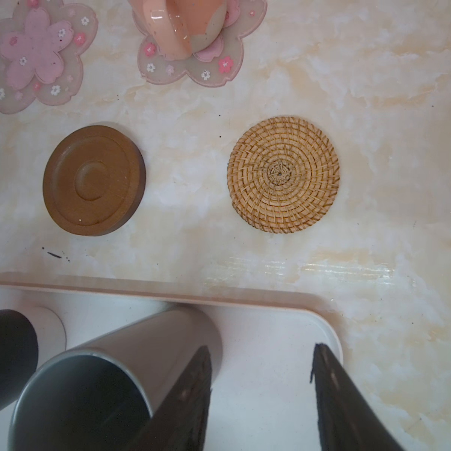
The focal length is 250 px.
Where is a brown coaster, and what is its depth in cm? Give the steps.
Position in the image: (93, 182)
Opposite edges: (63, 228), (124, 135)
Span in pixels = sqrt((124 - 63)**2 + (228 - 135)**2) = 111 px
True span ~ 10.8 cm
Depth = focal length * true span / span in pixels = 250 * 10.8 / 111 = 24.3 cm
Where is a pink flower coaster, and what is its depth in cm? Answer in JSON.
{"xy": [33, 46], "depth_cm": 30.4}
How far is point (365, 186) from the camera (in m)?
0.235
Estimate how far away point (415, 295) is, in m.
0.217
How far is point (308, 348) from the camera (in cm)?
21.9
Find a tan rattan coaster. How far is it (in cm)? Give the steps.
Position in the image: (284, 177)
Opposite edges: (283, 116), (283, 232)
Span in pixels = 232 - 116 = 116 px
True span ~ 10.7 cm
Depth = focal length * true span / span in pixels = 250 * 10.7 / 116 = 23.1 cm
